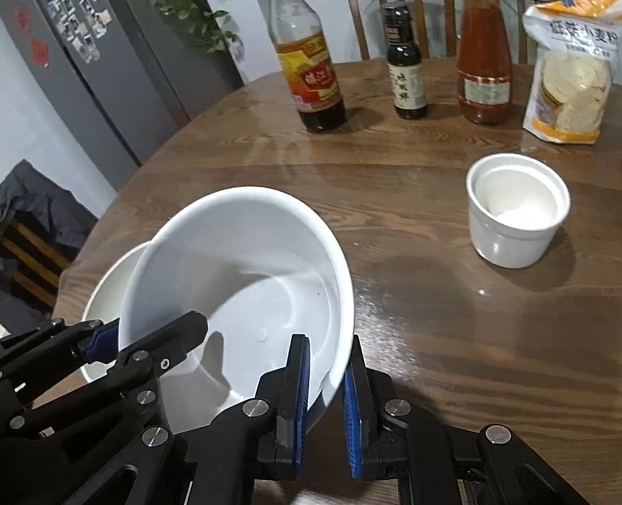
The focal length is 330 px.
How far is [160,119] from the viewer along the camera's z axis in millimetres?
1158

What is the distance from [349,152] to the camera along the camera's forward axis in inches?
15.25

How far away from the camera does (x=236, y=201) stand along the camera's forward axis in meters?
0.143

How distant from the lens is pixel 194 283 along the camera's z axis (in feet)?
0.553

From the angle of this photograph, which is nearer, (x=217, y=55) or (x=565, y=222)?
(x=565, y=222)

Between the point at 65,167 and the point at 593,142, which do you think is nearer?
the point at 593,142

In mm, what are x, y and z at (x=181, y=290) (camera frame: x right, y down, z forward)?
(-69, 20, 165)

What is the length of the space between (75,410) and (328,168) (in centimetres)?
34.9

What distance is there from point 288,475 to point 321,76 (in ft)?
1.323

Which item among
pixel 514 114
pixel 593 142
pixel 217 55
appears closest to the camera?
pixel 593 142

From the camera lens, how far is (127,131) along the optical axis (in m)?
1.258

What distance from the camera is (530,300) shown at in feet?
0.714

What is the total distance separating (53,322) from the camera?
0.133 m

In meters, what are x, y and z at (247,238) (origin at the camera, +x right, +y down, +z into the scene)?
(-0.031, -0.007, 0.160)

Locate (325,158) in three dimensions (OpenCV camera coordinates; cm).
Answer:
(1.7, -11.6, 39.5)

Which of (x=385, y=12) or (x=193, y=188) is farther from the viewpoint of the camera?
(x=193, y=188)

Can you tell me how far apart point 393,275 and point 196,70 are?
1.327 meters

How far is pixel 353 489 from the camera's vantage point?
0.584ft

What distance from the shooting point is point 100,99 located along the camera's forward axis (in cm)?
111.9

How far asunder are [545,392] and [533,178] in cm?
17.1

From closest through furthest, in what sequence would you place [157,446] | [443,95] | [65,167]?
[157,446] < [443,95] < [65,167]

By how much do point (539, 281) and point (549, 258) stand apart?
27mm

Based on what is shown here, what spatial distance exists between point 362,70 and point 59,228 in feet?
3.126
